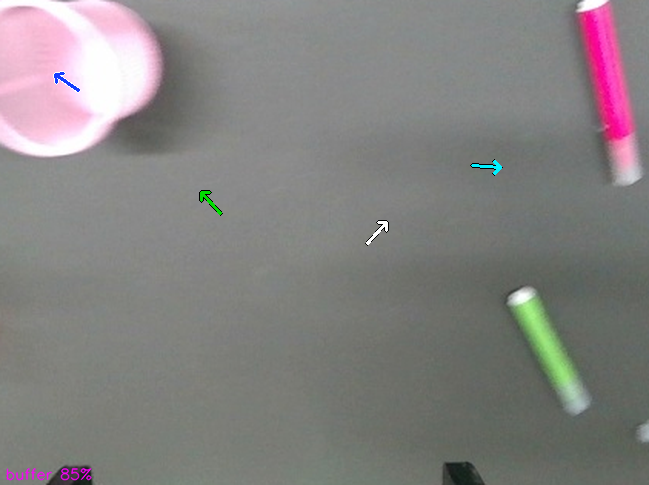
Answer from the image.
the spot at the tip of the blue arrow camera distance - 42.3 centimetres
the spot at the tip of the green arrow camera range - 47.2 centimetres
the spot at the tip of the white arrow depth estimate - 47.3 centimetres
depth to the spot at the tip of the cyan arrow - 45.2 centimetres
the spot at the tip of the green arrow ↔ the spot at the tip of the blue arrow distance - 13.2 centimetres
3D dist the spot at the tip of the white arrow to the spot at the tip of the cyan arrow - 9.4 centimetres
